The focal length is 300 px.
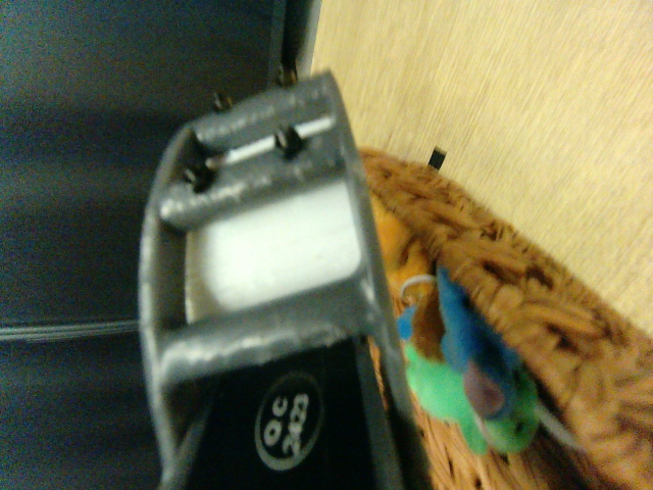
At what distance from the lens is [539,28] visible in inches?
5.43

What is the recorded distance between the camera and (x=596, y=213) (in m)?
0.119

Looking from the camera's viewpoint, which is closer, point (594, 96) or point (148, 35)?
point (594, 96)

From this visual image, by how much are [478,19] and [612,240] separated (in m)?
0.137

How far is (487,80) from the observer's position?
0.167 meters

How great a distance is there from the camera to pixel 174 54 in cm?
39.4

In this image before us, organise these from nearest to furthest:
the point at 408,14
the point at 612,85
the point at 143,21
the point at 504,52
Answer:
the point at 612,85 < the point at 504,52 < the point at 408,14 < the point at 143,21

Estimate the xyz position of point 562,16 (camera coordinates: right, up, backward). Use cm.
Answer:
(10.9, 9.0, -12.8)

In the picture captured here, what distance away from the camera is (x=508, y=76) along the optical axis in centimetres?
15.4

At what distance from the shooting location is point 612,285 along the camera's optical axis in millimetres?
114

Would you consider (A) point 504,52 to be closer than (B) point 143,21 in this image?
Yes

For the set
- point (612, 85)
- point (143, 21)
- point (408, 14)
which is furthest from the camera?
point (143, 21)

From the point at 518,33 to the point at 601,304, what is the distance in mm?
131

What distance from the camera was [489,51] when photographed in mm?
165

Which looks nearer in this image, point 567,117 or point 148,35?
point 567,117

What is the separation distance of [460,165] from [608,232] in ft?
0.276

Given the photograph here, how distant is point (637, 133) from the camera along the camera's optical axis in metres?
0.105

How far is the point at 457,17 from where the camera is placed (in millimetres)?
185

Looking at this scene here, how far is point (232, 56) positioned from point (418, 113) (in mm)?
310

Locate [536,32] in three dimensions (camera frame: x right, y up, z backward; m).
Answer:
(0.105, 0.089, -0.140)

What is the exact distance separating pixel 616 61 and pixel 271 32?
1.330ft

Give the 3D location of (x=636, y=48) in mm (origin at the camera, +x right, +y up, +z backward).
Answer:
(117, 63, -103)

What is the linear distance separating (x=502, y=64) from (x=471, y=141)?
1.63 inches
